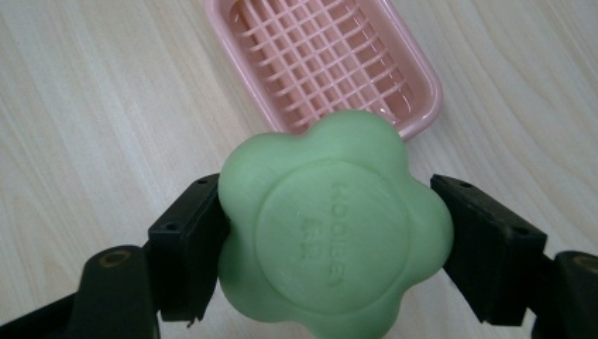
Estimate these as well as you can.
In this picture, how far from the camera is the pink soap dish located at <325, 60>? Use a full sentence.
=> The pink soap dish located at <325, 60> has a depth from the camera of 17.0cm.
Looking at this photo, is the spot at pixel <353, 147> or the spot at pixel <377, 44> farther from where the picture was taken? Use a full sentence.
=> Seen from the camera, of the spot at pixel <353, 147> and the spot at pixel <377, 44> the further one is the spot at pixel <377, 44>.
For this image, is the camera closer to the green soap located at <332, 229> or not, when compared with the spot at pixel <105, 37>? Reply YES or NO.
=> YES
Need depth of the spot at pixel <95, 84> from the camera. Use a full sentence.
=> Relative to the camera, the spot at pixel <95, 84> sits at a depth of 18.8cm.
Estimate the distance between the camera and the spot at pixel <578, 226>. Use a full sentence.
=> In camera coordinates, the spot at pixel <578, 226> has a depth of 17.4cm.
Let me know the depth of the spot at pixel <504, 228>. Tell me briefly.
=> The depth at the spot at pixel <504, 228> is 6.6cm.
